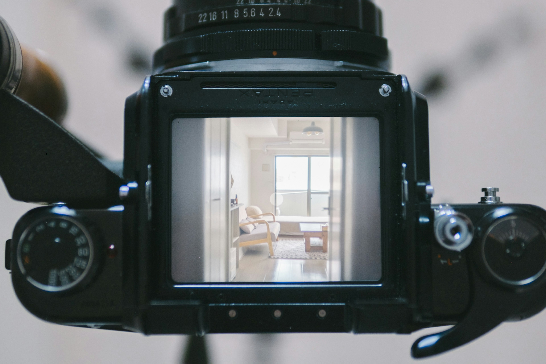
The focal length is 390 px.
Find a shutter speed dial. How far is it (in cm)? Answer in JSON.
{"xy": [57, 252], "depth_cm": 11.6}
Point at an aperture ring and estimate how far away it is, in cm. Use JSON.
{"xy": [273, 44], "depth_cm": 13.9}
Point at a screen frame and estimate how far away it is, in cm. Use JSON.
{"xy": [320, 97], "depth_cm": 12.7}
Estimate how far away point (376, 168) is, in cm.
12.9
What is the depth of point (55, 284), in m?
0.118
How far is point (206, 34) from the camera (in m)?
0.146
